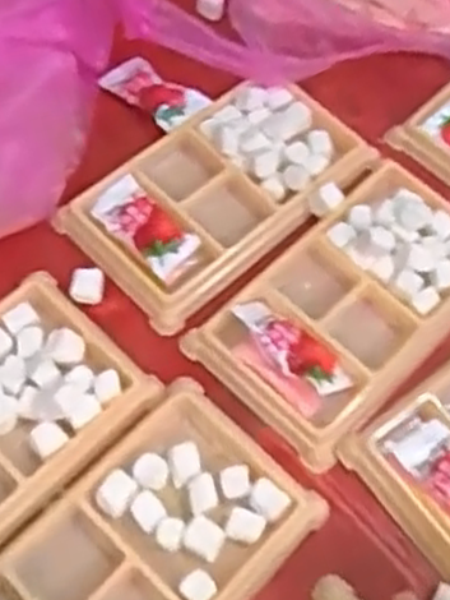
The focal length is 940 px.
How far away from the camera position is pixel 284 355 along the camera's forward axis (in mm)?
395

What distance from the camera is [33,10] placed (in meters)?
0.432

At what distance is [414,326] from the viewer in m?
0.411

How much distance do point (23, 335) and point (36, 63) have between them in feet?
0.383

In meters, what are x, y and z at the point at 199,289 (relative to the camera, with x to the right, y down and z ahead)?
(-0.011, -0.005, 0.417)

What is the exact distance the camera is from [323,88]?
47.4cm

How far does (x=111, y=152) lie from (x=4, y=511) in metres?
0.170

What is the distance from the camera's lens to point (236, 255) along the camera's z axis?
42.3 centimetres

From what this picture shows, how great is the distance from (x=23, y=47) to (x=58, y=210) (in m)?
0.074

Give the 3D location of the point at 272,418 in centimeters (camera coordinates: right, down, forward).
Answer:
(2.0, 4.8, 39.6)

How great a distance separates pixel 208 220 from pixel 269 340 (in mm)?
73

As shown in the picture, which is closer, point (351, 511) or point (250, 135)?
point (351, 511)

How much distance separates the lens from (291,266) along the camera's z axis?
1.395 ft

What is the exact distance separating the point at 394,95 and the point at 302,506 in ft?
0.733

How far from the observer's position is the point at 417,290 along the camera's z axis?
41.5 centimetres

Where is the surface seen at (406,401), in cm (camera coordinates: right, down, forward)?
(7.6, 4.2, 39.6)

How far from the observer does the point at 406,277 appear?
1.360ft

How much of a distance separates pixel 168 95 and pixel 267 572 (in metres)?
0.231

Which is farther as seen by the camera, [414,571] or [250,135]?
[250,135]

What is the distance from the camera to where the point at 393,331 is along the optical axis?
41.7 cm
